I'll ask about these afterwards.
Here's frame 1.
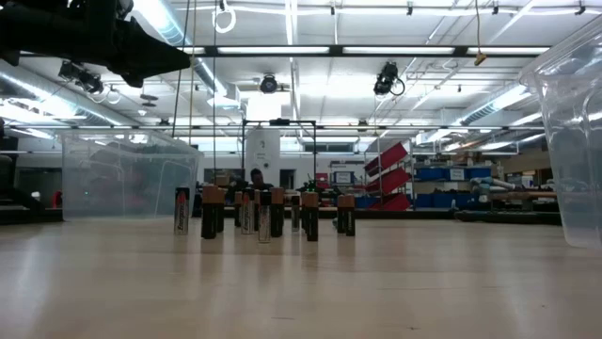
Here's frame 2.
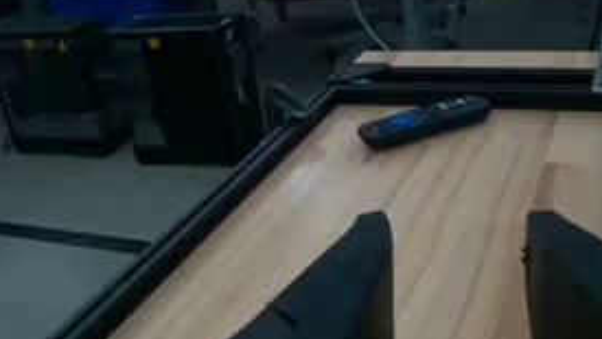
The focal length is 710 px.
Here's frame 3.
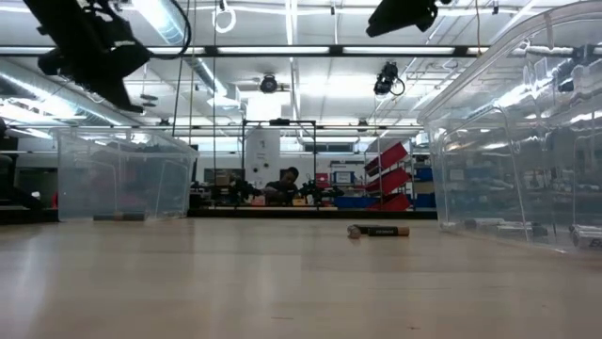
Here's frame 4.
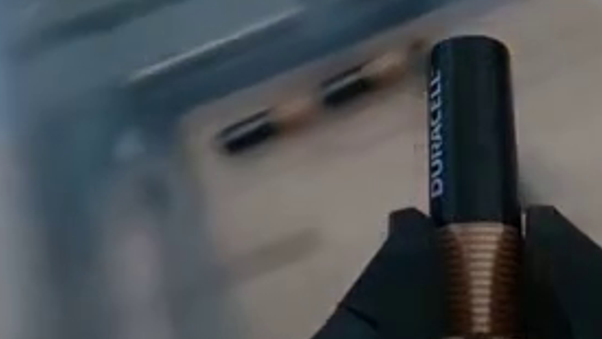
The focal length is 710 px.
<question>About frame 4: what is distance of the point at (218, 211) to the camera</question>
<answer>About 0.4 m</answer>
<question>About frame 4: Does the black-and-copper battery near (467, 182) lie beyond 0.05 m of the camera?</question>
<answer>Yes</answer>
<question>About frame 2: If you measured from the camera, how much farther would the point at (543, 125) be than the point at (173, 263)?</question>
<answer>About 0.1 m</answer>
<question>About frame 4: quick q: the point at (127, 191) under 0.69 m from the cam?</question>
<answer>Yes</answer>
